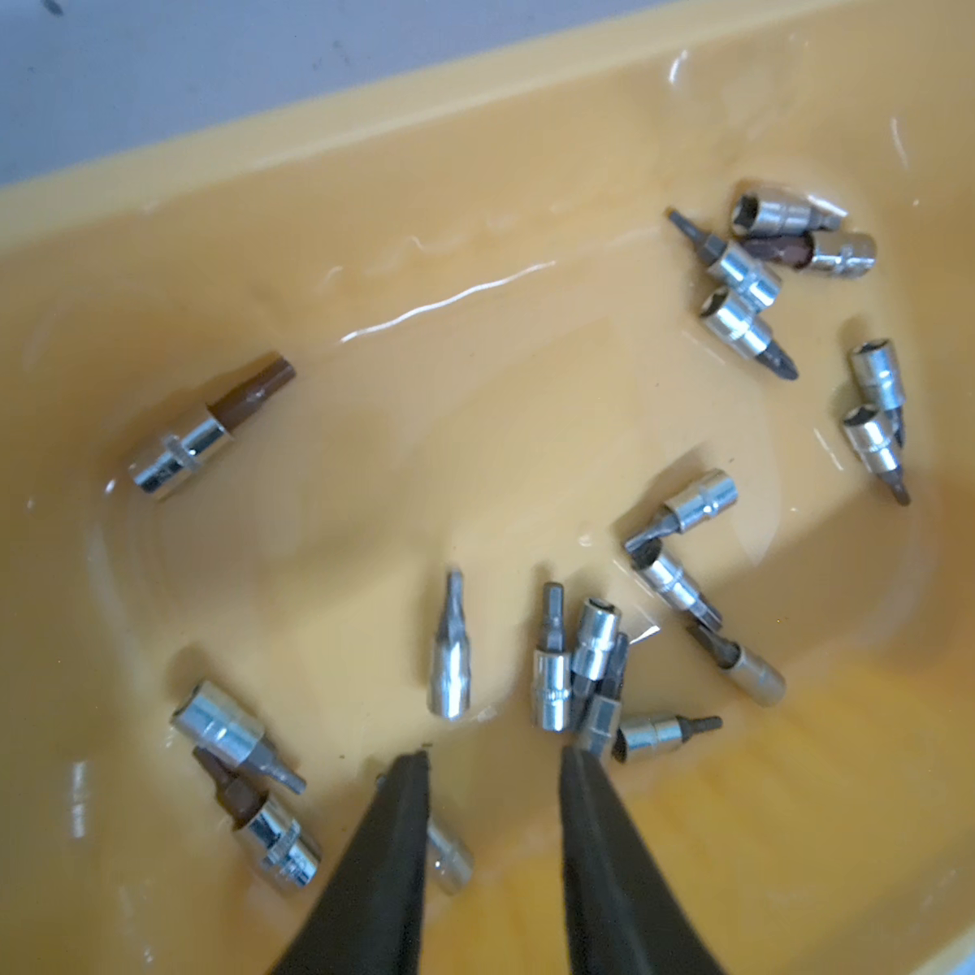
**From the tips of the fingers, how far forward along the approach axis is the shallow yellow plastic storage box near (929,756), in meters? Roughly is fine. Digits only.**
0.03

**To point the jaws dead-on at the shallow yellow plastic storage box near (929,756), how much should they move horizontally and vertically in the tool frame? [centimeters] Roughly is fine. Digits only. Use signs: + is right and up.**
(11, -3)

